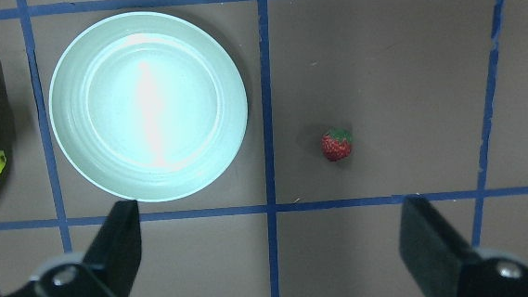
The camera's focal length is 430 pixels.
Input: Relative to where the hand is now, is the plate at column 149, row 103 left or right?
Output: My answer: left.
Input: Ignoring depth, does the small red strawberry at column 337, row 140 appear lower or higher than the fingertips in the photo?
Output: In the photo, the small red strawberry at column 337, row 140 appears higher than the fingertips.
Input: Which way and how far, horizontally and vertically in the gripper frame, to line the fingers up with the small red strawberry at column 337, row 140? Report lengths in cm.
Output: Shift 8.4 cm right and 6.0 cm down.
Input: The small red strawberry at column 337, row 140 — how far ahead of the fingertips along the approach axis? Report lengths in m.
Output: About 0.285 m along the axis.
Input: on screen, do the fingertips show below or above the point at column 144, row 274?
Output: The fingertips appear above the point at column 144, row 274 in the photo.
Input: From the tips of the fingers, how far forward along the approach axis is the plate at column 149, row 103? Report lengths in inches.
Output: Approx. 11.5 in.
